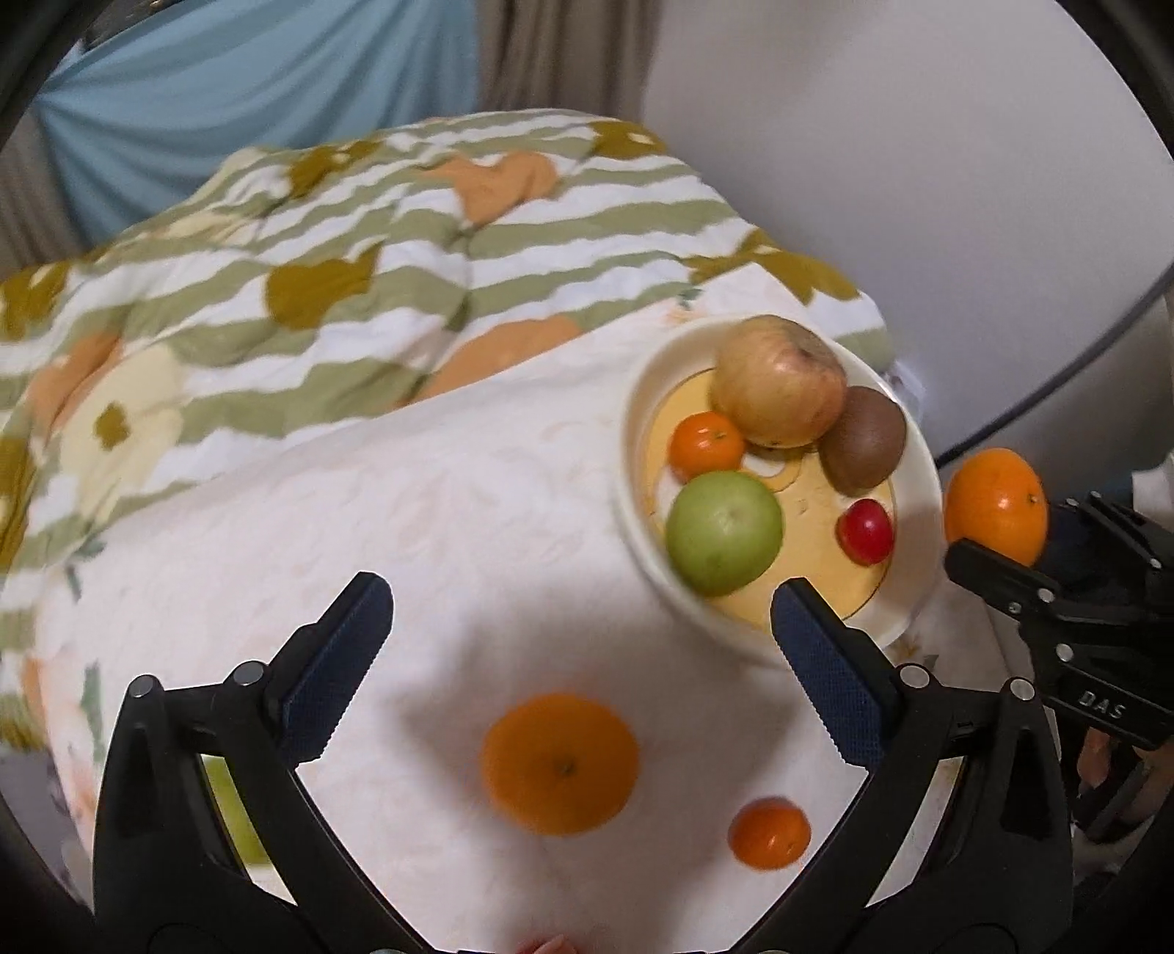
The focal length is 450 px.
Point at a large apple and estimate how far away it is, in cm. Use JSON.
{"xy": [780, 382], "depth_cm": 19.0}
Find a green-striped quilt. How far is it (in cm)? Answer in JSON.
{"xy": [353, 294], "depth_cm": 46.6}
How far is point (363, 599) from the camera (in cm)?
9.0
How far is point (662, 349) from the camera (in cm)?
22.9
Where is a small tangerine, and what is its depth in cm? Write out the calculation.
Pixel: (706, 443)
Endpoints: (667, 455), (741, 434)
Apparent size = √((741 − 667)² + (455 − 434)²) = 77 px
True size ≈ 3.7 cm
Depth = focal length × true size ÷ apparent size = 450 × 3.7 ÷ 77 = 21.6 cm
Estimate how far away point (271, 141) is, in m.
0.794
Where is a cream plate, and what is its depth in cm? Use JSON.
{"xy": [633, 441], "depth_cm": 21.5}
